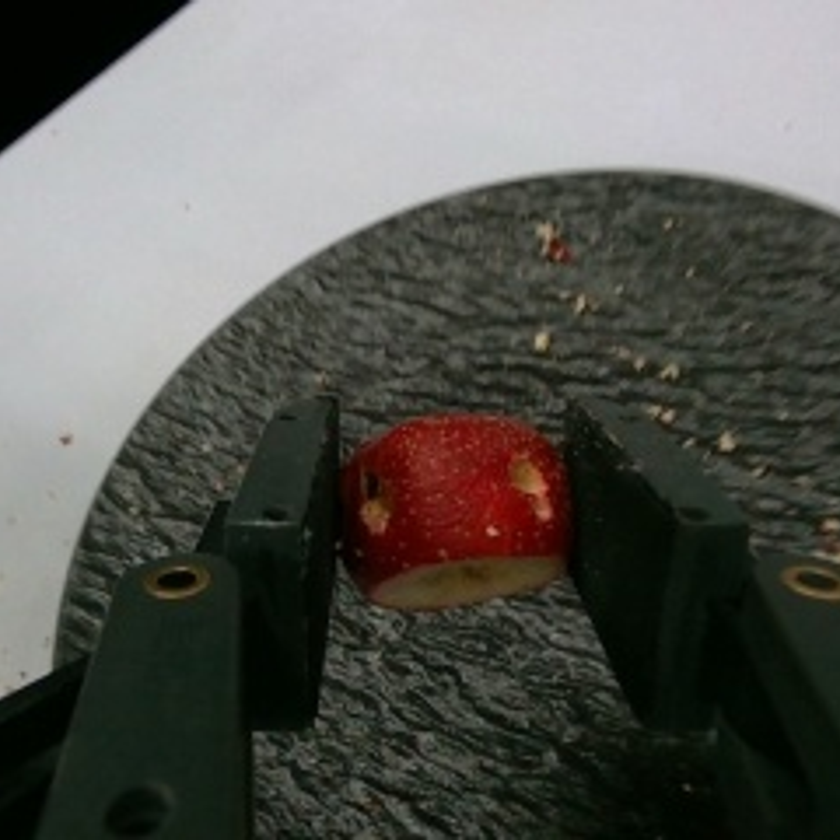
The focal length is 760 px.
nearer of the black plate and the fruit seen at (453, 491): the fruit
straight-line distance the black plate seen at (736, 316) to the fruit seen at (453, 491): 114 mm
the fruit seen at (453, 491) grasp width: 28 mm
